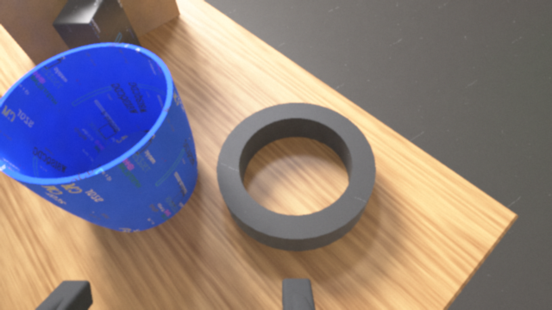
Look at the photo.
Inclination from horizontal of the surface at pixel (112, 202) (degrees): 88°
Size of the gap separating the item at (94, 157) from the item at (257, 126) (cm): 1.5 centimeters
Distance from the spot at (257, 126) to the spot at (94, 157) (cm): 12.7 centimeters
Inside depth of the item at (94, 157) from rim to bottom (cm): 7.8 centimeters
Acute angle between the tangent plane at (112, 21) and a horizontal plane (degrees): 90°
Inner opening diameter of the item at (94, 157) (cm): 9.3 centimeters
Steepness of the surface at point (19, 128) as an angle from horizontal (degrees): 89°
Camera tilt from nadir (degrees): 33°
